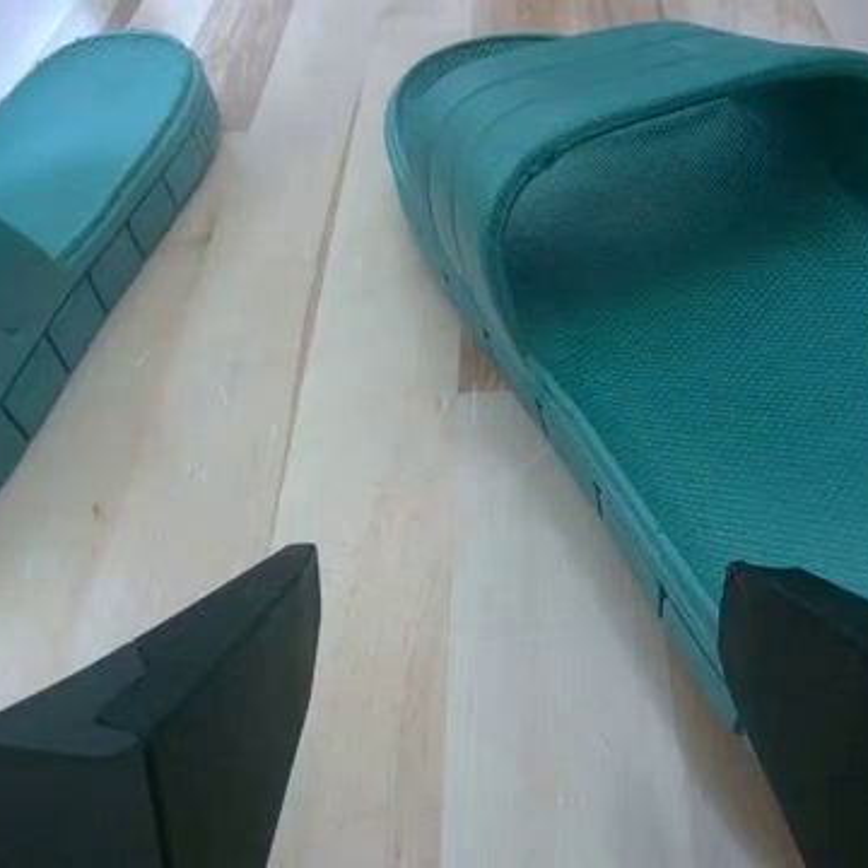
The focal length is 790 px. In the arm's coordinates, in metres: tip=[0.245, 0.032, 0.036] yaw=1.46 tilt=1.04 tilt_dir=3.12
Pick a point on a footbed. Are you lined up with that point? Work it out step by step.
Footbed: pixel (825, 411)
Where the gripper would land if lowered vertically: (540, 711)
Offset right in the image ≈ 0.062 m
Offset up in the image ≈ 0.049 m
Image right, in the arm's axes = (cos(yaw), sin(yaw)) = (cos(1.46), sin(1.46)) = (0.111, 0.994)
Image up, in the arm's axes = (-sin(yaw), cos(yaw)) = (-0.994, 0.111)
Move = offset right × image right + offset up × image up = 0.062 × (0.111, 0.994) + 0.049 × (-0.994, 0.111) = (-0.042, 0.067) m
Goal = tip + move = (0.245, 0.032) + (-0.042, 0.067) = (0.203, 0.099) m
Length of the move = √((-0.042)² + 0.067²) = 0.079 m
Lined up (within 0.02 m)? 0.079 ≥ 0.02, so no
